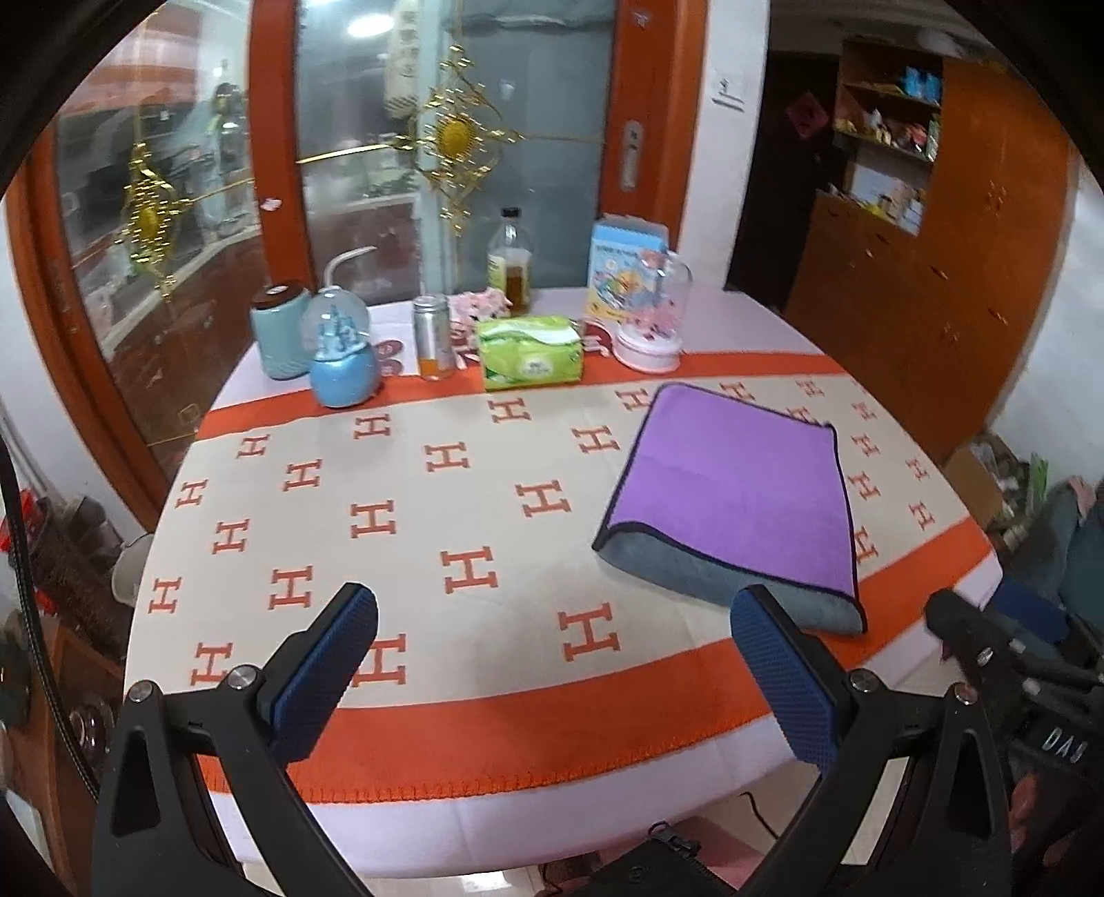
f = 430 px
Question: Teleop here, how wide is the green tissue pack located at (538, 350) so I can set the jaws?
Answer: About 13.3 cm, judging by the image.

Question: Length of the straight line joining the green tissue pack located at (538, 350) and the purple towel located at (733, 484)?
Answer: About 29.4 cm apart.

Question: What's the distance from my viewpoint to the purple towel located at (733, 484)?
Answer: That's 45.7 cm.

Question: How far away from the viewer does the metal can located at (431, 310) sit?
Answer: Maybe 51.3 cm.

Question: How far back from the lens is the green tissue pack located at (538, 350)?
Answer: 53.5 cm.

